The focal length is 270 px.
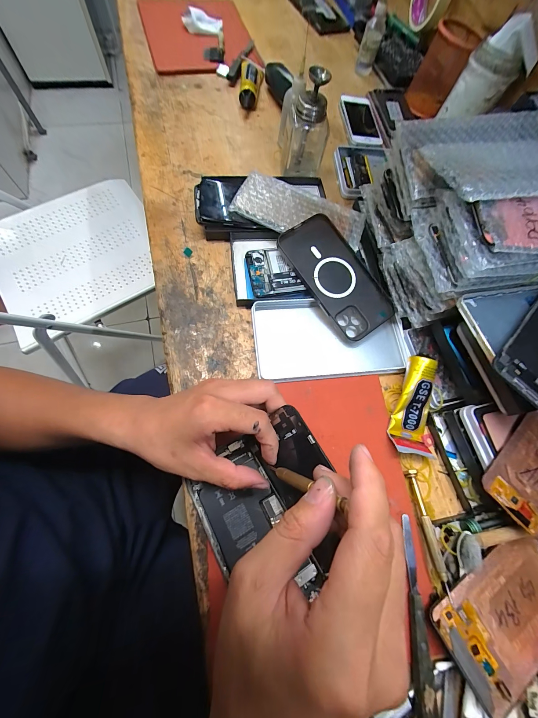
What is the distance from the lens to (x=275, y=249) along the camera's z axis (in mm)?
356

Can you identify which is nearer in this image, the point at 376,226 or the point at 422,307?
the point at 422,307

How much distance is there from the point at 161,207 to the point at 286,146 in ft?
0.655

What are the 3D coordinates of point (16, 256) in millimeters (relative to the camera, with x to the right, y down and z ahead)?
(-598, -242, 644)

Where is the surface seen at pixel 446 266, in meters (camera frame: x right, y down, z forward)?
(0.170, -0.088, 0.259)

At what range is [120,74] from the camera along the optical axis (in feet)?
4.133

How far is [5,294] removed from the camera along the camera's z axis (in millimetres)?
612

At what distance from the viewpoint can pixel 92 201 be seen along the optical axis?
70.1 centimetres

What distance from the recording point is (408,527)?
10.55 inches

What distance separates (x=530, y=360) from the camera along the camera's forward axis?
23.2 centimetres

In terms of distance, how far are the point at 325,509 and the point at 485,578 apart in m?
0.229

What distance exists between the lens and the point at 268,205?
36.3cm

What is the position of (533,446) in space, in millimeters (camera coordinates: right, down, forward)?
(256, 84, 262)

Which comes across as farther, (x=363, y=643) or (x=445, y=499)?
(x=445, y=499)

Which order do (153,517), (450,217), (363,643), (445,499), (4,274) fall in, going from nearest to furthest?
1. (363,643)
2. (450,217)
3. (445,499)
4. (153,517)
5. (4,274)

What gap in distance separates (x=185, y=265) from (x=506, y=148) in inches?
14.00

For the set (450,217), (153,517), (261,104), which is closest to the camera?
(450,217)

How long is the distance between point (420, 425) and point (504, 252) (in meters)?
0.182

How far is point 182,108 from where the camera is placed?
1.458 ft

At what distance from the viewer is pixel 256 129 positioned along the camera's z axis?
0.457 m

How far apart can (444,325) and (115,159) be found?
157.3 cm

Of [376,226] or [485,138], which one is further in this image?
[376,226]

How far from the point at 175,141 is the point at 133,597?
648 mm
